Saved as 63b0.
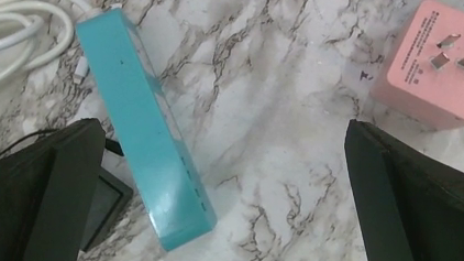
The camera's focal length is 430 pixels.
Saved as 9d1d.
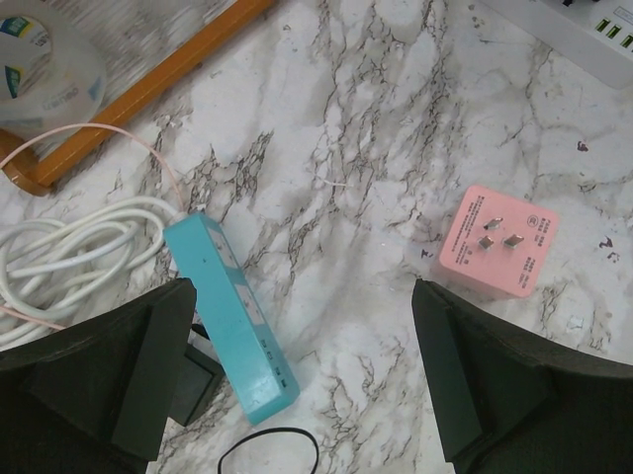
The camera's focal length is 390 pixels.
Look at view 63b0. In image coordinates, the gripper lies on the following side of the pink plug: left.
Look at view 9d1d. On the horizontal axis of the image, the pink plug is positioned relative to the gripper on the right.
